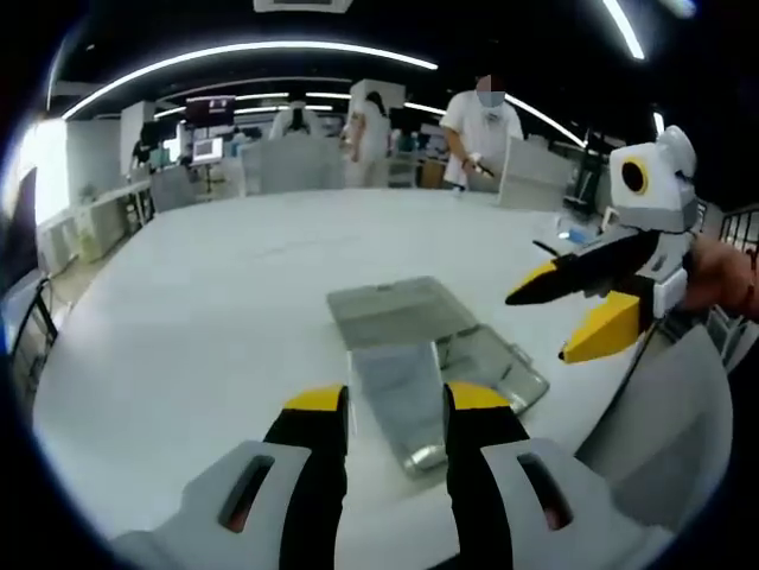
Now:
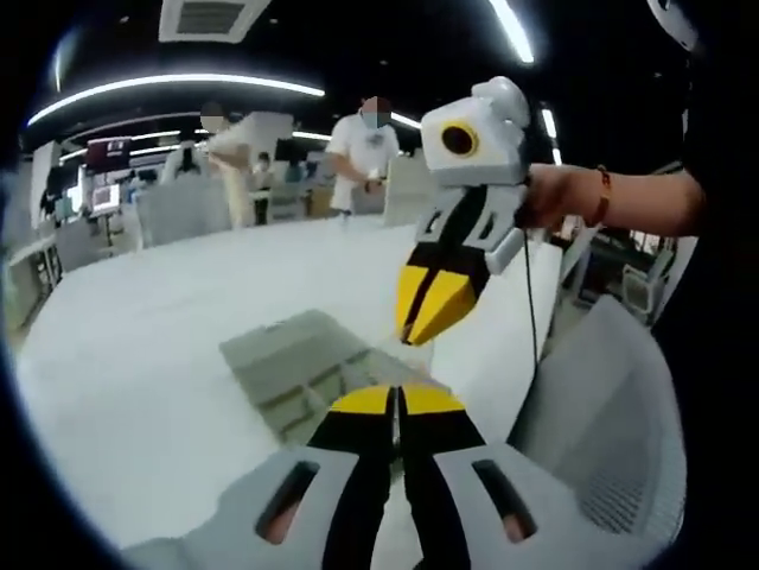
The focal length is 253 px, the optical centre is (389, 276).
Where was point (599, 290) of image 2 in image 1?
[685, 322]
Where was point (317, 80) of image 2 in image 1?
[428, 53]
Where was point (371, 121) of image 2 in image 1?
[486, 100]
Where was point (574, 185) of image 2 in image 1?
moved
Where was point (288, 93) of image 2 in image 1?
[399, 64]
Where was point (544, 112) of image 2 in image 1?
[655, 115]
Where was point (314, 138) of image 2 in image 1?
[428, 110]
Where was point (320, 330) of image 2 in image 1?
[434, 297]
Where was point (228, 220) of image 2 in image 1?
[339, 179]
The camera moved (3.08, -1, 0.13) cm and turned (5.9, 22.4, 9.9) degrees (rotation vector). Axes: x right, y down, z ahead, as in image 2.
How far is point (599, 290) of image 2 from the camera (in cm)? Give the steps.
Same point in image 1: (685, 322)
Lens distortion: too large to triangulate
Depth by eye: about 219.2 cm
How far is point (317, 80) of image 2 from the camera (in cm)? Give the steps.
Same point in image 1: (428, 53)
Lens distortion: too large to triangulate
Depth by eye: about 308.3 cm
